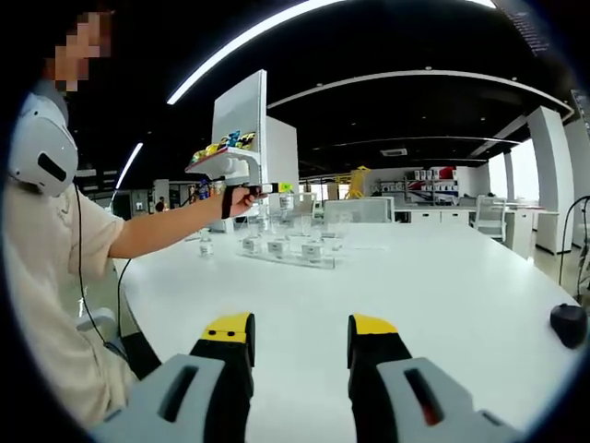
point (384, 221) camera range (millimetres): 1183
spatial distance point (278, 287) to point (181, 187) (millimetres): 6577
camera-to-point (210, 337) distance (millimetres): 74
camera range to point (278, 287) (millimetres): 356
dist point (464, 184) to point (384, 221) (millimetres): 4924
point (464, 184) z-depth (millimetres): 3909
